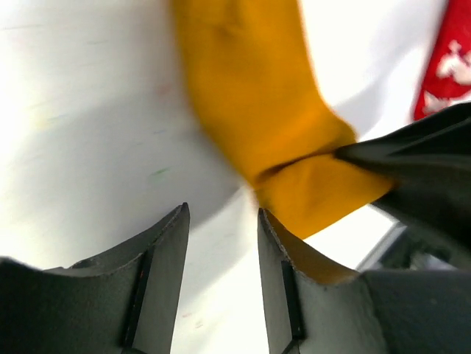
Which of the red sock at pixel (445, 88) or the mustard sock at pixel (259, 106) could be slid right, as the camera sees it, without getting any closer to the other? -> the red sock
Is the red sock at pixel (445, 88) closer to the image's left edge than to its right edge? -> no
